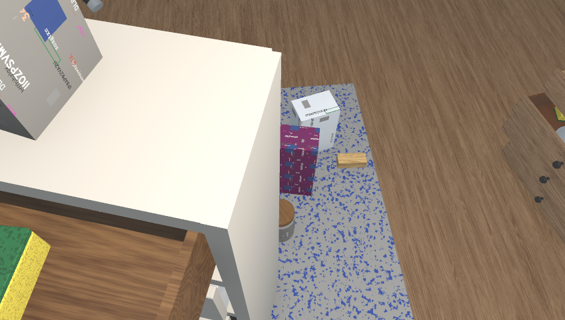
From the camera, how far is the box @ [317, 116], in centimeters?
approx. 93.9 cm
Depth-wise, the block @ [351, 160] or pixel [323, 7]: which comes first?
the block @ [351, 160]
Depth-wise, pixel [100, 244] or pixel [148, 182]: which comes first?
pixel [148, 182]
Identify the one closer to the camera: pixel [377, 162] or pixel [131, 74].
pixel [131, 74]
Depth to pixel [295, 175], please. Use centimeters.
approx. 92.7 cm
